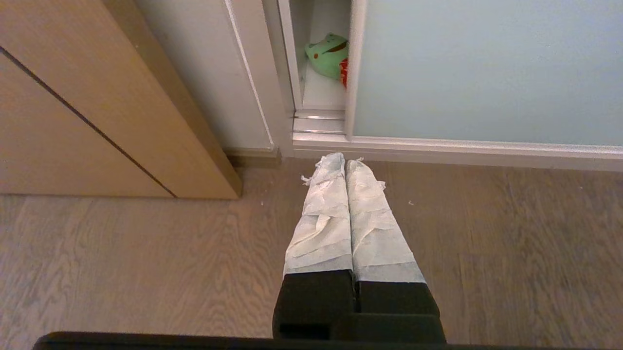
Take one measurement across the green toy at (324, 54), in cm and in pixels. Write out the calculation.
Actual size ~ 11.2 cm
Edges: (318, 73), (333, 33)
Size in the image = sqrt((333 - 318)**2 + (73 - 33)**2) = 43 px
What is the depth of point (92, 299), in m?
0.689
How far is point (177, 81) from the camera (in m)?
0.445
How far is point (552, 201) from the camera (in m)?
0.743
